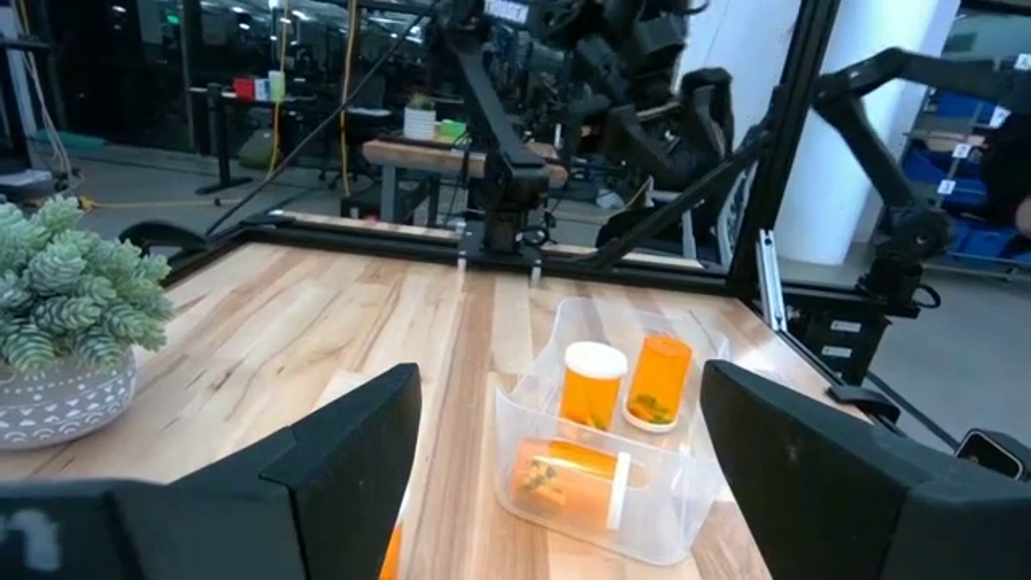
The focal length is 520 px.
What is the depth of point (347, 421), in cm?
7.7
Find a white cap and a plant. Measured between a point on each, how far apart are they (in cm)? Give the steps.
White cap: at (596, 361), depth ≈ 38.4 cm
Plant: at (84, 303), depth ≈ 30.2 cm
Difference in the image plane ≈ 31.4 cm
Depth difference = 38.4 - 30.2 = 8.2 cm
Total distance = √(difference in the image plane² + depth difference²) = √(31.4² + 8.2²) = 32.5 cm
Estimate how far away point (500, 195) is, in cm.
72.2
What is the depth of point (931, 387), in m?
2.390
